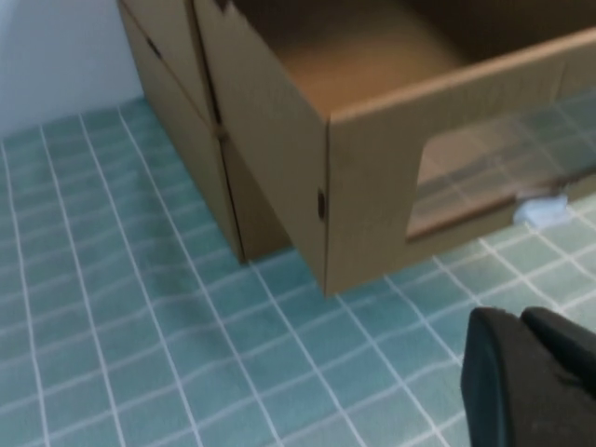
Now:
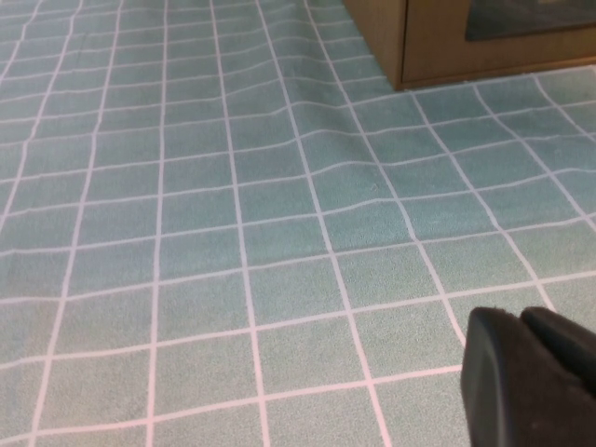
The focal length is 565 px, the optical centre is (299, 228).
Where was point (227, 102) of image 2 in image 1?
[91, 308]
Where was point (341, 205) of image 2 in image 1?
[211, 413]
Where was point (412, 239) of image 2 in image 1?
[274, 439]
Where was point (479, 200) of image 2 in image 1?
[322, 381]
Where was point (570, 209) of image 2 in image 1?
[390, 377]
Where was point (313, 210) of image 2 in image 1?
[188, 424]
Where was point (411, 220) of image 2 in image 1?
[271, 416]
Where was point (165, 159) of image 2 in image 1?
[43, 391]
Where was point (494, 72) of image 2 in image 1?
hidden
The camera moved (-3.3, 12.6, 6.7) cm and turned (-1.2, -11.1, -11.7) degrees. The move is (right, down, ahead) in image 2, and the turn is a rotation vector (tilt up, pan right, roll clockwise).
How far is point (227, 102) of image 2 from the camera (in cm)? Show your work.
Match in image 1: (91, 308)
Lens distortion: small
With the camera's turn undone = (91, 308) rotated by (1.2, 11.1, 11.7) degrees = (198, 262)
Disparity in y = 262 - 102 = 160 px
Pixels from centre = 262 - 228 = 34 px
Depth = (focal length * move down - pixels from centre * move ahead) / disparity = (565 * 12.6 - 34 * 6.7) / 160 = (7119 - 227.8) / 160 = 6891.2 / 160 = 43.1 cm
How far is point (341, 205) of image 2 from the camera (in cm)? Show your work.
Match in image 1: (211, 413)
Lens distortion: small
With the camera's turn undone = (211, 413) rotated by (1.2, 11.1, 11.7) degrees = (287, 387)
Disparity in y = 387 - 205 = 182 px
Pixels from centre = 387 - 228 = 159 px
Depth = (focal length * move down - pixels from centre * move ahead) / disparity = (565 * 12.6 - 159 * 6.7) / 182 = (7119 - 1065.3) / 182 = 6053.7 / 182 = 33.3 cm
